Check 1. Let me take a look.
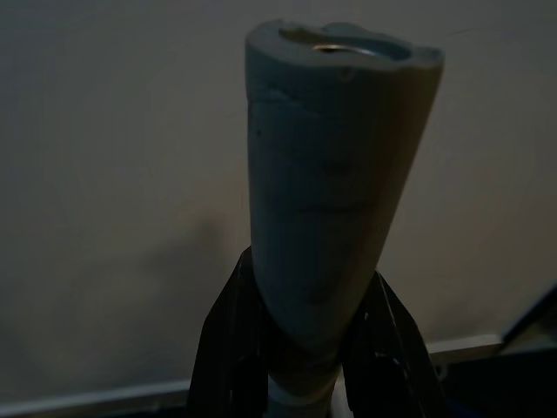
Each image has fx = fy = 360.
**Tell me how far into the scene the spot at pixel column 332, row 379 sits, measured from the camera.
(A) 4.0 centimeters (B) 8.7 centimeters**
(B) 8.7 centimeters

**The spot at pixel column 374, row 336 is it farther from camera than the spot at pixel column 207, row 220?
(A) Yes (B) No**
(B) No

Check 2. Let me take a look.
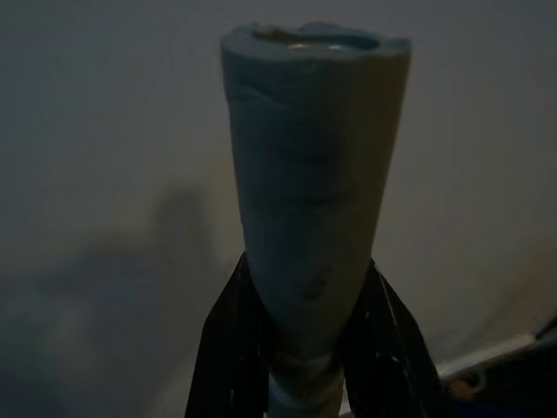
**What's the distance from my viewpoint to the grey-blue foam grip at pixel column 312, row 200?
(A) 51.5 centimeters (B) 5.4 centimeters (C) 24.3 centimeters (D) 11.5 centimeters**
(B) 5.4 centimeters

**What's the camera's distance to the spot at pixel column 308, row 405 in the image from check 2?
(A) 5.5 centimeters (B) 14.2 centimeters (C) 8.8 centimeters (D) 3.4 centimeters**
(C) 8.8 centimeters

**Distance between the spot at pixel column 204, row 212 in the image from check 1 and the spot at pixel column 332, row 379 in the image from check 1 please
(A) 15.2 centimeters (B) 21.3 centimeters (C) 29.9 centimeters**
(B) 21.3 centimeters

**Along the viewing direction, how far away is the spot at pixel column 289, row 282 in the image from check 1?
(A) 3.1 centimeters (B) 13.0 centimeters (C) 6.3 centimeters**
(C) 6.3 centimeters

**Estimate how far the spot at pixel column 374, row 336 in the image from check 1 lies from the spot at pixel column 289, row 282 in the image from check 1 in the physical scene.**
1.9 centimeters

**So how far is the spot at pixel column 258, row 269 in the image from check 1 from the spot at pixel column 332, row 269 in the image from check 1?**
1.5 centimeters

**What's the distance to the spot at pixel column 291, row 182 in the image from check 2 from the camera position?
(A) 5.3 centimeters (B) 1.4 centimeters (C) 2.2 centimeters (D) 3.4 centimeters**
(A) 5.3 centimeters

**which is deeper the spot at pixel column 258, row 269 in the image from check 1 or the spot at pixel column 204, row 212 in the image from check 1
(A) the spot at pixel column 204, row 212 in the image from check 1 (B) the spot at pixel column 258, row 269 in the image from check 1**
(A) the spot at pixel column 204, row 212 in the image from check 1

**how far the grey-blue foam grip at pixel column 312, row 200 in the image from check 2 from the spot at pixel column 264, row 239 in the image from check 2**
1.2 centimeters

